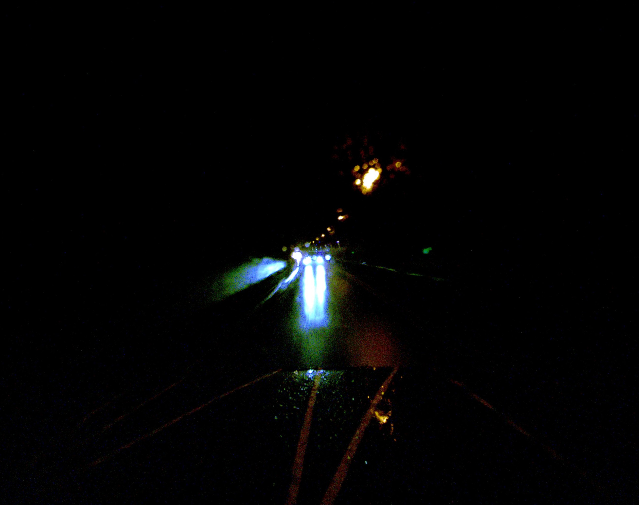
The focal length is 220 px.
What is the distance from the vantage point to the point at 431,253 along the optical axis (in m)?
14.4

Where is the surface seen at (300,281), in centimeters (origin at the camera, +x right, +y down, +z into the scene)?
(-119, 156, 1313)

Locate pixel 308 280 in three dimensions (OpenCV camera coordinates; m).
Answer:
(-0.77, 1.54, 13.46)

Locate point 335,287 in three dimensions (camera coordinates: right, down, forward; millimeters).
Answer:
(676, 1497, 10313)

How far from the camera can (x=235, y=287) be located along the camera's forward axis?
26.5 feet

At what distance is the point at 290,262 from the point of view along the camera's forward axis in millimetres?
28080

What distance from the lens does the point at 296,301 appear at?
26.0 ft

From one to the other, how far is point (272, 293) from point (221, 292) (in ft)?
7.53

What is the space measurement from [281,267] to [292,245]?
16973 mm

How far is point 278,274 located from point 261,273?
430 centimetres

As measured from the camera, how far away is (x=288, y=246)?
89.9 feet

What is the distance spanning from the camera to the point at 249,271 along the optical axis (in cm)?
1013

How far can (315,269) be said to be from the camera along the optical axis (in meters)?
28.6

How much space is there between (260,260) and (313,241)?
2271 inches

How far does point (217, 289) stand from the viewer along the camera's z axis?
677cm

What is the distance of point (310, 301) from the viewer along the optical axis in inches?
307

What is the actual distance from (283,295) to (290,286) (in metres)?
2.34
